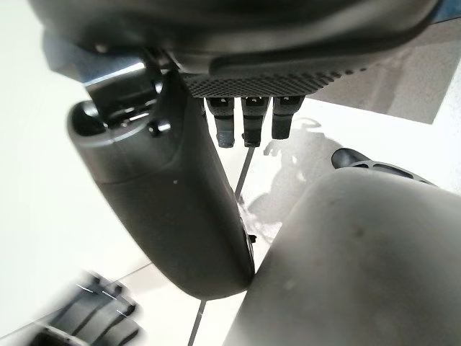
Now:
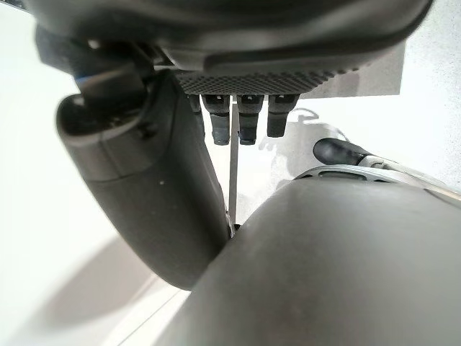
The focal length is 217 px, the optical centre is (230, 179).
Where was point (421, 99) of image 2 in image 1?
[451, 134]
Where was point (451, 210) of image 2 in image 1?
out of view
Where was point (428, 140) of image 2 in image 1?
[446, 175]
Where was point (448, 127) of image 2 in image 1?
out of view
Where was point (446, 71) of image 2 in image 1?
out of view
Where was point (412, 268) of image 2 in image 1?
out of view
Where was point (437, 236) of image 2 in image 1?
out of view
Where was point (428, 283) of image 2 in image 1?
out of view
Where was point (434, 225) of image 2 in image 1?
out of view
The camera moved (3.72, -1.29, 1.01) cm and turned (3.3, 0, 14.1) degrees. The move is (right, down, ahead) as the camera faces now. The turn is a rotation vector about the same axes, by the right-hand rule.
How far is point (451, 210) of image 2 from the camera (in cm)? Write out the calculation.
Same point in image 1: out of view, so can't triangulate
Depth: about 9.2 cm
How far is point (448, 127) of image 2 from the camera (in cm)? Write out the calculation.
Same point in image 1: out of view, so can't triangulate
Depth: about 50.5 cm
